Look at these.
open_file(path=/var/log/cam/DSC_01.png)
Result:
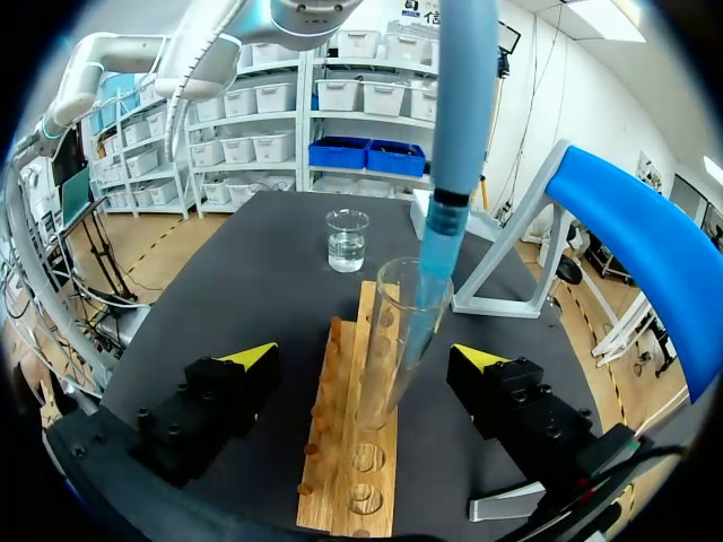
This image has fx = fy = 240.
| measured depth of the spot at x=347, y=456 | 16cm |
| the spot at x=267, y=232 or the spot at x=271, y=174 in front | The spot at x=267, y=232 |
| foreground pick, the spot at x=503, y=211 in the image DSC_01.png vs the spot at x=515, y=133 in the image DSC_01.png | The spot at x=515, y=133 in the image DSC_01.png |
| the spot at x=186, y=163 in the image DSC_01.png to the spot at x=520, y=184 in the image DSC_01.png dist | 365cm |
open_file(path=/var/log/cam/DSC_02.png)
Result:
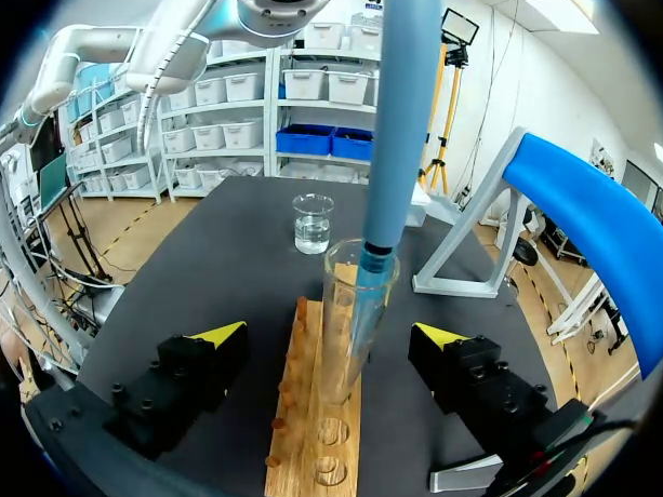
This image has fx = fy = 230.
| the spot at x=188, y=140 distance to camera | 166cm |
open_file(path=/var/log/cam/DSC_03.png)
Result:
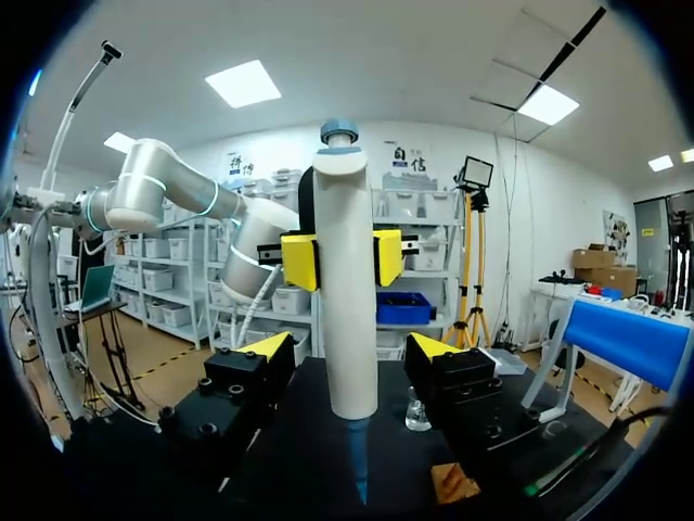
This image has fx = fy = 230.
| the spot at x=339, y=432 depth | 33cm |
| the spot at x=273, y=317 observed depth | 187cm |
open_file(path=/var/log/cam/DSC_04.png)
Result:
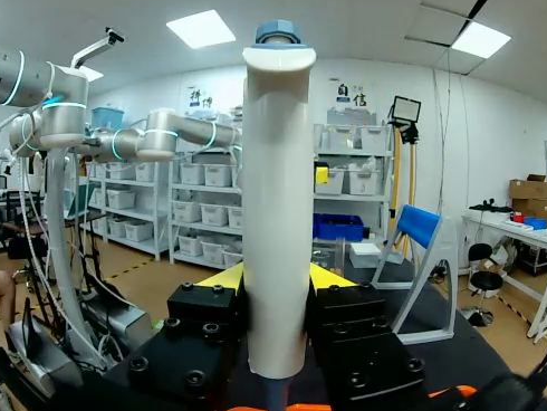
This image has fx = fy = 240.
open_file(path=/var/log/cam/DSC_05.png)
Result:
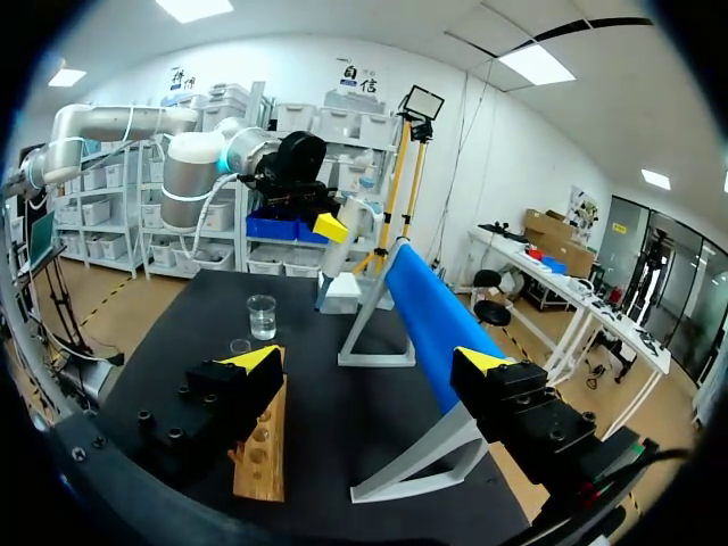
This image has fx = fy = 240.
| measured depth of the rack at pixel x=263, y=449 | 19cm |
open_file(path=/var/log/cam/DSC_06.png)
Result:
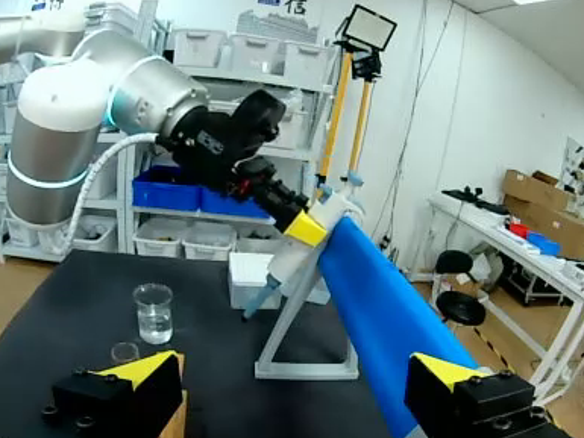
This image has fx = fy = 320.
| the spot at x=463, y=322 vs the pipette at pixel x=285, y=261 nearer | The pipette at pixel x=285, y=261 |
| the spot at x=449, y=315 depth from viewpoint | 154cm |
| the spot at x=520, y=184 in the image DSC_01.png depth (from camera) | 209cm |
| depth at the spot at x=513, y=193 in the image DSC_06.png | 261cm |
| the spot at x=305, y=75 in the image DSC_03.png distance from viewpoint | 156cm |
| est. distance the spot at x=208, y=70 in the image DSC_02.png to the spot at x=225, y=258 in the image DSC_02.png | 242cm |
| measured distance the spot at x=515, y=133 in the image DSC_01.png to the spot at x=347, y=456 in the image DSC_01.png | 263cm |
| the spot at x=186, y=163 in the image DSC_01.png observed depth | 190cm |
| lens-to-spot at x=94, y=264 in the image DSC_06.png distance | 67cm |
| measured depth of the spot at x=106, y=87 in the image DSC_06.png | 26cm |
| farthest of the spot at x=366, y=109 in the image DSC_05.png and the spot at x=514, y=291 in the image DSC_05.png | The spot at x=514, y=291 in the image DSC_05.png |
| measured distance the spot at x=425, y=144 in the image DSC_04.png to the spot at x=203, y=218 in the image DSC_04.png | 272cm |
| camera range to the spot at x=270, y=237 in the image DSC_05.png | 175cm |
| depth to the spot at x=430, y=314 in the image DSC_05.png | 23cm |
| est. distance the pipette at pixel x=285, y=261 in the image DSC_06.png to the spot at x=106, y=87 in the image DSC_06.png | 27cm |
